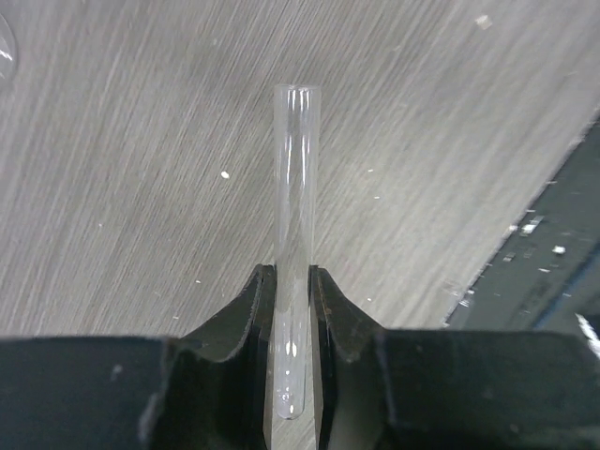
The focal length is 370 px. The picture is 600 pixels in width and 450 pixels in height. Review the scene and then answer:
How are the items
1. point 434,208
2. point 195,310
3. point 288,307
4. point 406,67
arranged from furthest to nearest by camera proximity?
point 195,310 → point 434,208 → point 406,67 → point 288,307

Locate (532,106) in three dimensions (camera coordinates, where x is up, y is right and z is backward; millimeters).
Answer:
(77, 147, -232)

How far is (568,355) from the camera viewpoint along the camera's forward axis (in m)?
0.03

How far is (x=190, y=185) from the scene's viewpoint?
247 mm

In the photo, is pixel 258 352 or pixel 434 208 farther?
pixel 434 208

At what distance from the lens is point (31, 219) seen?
0.836ft

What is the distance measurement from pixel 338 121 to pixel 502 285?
166 millimetres

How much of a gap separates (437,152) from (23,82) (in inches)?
10.59

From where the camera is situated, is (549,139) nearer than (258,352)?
No

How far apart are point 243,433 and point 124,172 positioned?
0.22 meters

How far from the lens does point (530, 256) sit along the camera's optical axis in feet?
0.85

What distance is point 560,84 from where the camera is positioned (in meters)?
0.23

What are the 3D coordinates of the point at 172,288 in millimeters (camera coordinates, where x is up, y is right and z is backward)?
(-45, -94, -267)

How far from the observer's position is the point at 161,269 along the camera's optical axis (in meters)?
0.26

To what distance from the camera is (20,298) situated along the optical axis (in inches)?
10.65

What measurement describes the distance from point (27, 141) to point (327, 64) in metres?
0.20

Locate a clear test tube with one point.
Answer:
(296,187)

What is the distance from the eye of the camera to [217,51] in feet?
0.74
